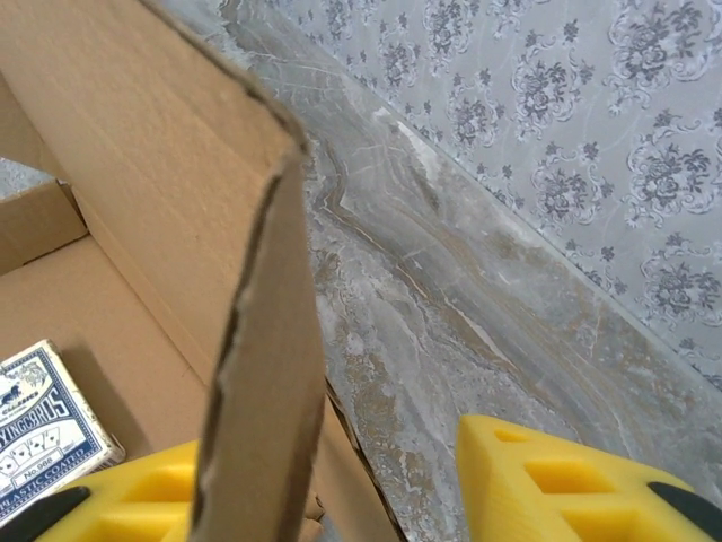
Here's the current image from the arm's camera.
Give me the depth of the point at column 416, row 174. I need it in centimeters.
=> I'd say 42.3 cm.
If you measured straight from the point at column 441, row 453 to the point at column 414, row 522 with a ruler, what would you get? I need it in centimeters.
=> Estimated: 4.3 cm.
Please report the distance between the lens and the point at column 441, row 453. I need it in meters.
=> The depth is 0.270 m.
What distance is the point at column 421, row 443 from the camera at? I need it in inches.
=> It's roughly 10.8 in from the lens.
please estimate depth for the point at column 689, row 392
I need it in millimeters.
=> About 311 mm from the camera.
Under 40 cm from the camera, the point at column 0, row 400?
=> yes
